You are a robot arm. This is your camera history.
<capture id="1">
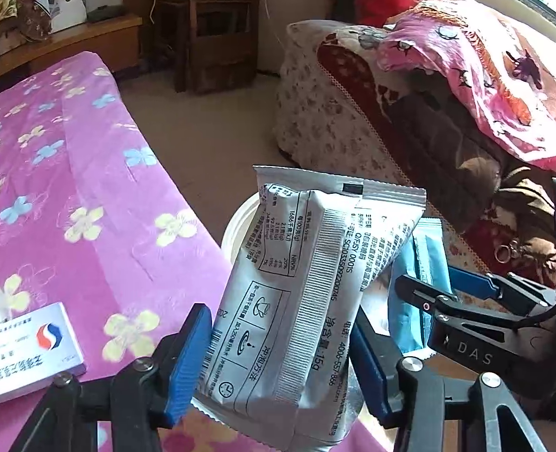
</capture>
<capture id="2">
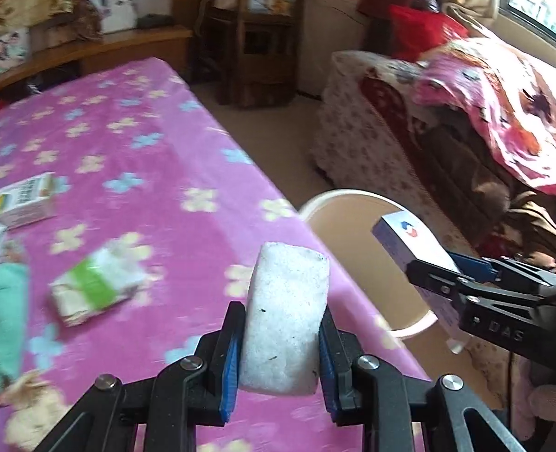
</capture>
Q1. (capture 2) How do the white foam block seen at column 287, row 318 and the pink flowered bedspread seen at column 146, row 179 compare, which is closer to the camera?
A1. white foam block

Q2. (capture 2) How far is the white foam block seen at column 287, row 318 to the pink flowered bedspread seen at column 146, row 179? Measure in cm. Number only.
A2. 26.9

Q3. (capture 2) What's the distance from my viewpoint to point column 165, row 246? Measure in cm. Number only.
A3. 24.5

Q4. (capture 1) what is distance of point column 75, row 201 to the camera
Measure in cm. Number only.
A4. 20.8

